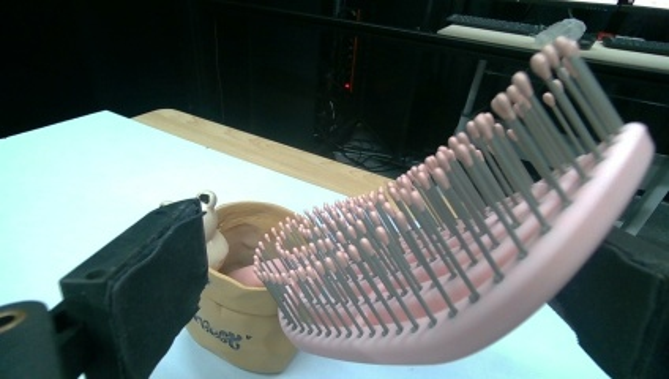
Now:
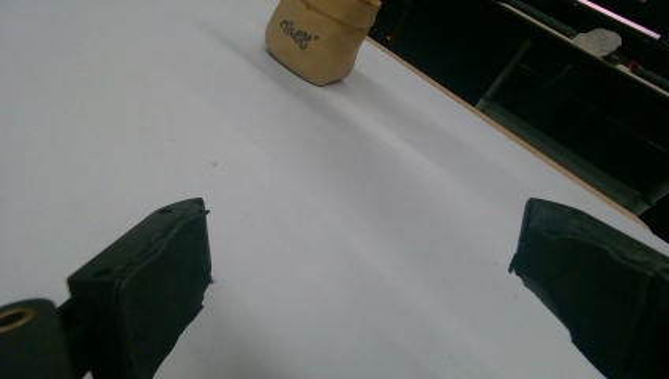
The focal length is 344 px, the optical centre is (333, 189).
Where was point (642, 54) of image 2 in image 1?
[603, 21]
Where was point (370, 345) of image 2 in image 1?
out of view
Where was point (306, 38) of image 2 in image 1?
[235, 338]
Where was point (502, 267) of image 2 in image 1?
out of view
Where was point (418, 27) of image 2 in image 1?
[373, 68]
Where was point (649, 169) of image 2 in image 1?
[664, 128]
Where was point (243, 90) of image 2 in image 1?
out of view
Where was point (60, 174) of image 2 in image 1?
out of view
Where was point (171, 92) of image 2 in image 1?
out of view
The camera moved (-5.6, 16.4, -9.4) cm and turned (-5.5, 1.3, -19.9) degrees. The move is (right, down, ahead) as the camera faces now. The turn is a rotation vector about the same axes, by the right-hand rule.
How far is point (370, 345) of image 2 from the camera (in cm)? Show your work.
Match in image 1: out of view, so can't triangulate
Depth by eye ~ 14.5 cm
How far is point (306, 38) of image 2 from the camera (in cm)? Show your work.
Match in image 1: (235, 338)
Lens distortion: small
Without the rotation = (235, 338) rotated by (5.5, -1.3, 19.9) degrees = (191, 260)
Disparity in y = 260 - 38 = 222 px
Pixels from centre = 260 - 189 = 71 px
Depth = (focal length * move down - pixels from centre * move ahead) / disparity = (344 * 16.4 - 71 * (-9.4)) / 222 = (5641.6 - (-667.4)) / 222 = 6309 / 222 = 28.4 cm
